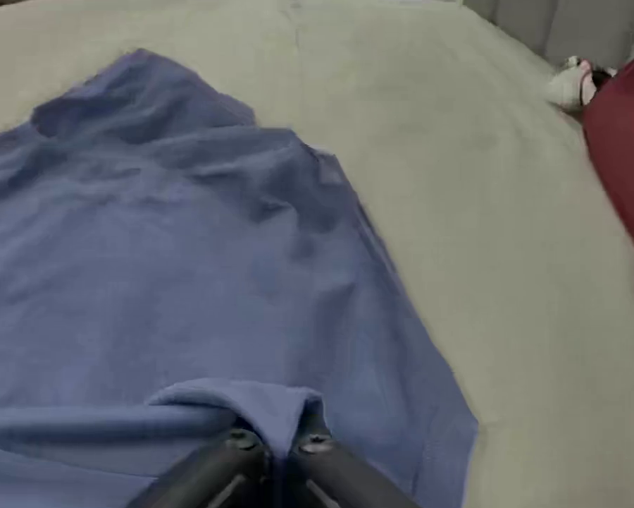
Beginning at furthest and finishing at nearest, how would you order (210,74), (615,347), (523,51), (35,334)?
(523,51)
(210,74)
(615,347)
(35,334)

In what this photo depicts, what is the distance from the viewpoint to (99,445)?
11.7cm

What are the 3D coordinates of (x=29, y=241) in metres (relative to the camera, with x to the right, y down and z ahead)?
(-0.154, -0.005, 0.180)

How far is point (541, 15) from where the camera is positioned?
48.1cm

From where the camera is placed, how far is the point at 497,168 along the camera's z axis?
0.277 metres

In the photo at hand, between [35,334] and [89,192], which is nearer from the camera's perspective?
[35,334]

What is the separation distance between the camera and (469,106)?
0.343 metres

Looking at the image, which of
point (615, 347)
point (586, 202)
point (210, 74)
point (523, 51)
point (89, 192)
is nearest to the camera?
point (615, 347)

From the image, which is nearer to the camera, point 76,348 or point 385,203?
point 76,348

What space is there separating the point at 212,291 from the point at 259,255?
0.097 feet

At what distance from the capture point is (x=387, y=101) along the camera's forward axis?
1.074 ft

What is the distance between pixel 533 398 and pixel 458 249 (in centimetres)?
9.1

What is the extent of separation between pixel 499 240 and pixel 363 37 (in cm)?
34.0

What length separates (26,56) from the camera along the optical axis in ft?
1.162

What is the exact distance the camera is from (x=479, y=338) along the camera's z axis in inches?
7.00

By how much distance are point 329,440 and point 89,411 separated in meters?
0.088

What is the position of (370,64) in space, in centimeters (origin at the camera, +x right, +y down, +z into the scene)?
(5.8, -19.4, 38.2)

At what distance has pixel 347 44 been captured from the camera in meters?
0.420

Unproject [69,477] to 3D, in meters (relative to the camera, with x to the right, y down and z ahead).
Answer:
(-0.084, 0.079, 0.107)

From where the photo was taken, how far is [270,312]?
172mm

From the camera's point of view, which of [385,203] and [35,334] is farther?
[385,203]

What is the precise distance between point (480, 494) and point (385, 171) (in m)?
0.193

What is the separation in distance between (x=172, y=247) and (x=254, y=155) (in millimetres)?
73
